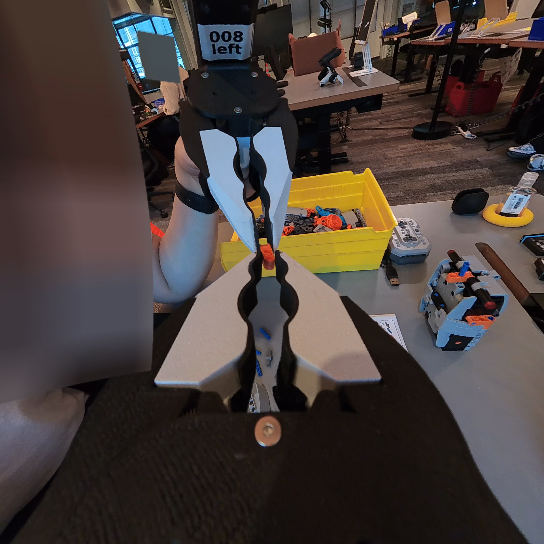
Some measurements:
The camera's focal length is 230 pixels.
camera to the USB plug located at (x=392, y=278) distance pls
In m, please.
Around 0.382m.
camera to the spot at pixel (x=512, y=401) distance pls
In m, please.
Around 0.245m.
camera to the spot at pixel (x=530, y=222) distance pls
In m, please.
Around 0.420m.
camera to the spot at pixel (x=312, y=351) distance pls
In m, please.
Around 0.072m.
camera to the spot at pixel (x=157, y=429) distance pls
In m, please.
Around 0.051m.
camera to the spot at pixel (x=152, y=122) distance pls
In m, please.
Around 2.969m.
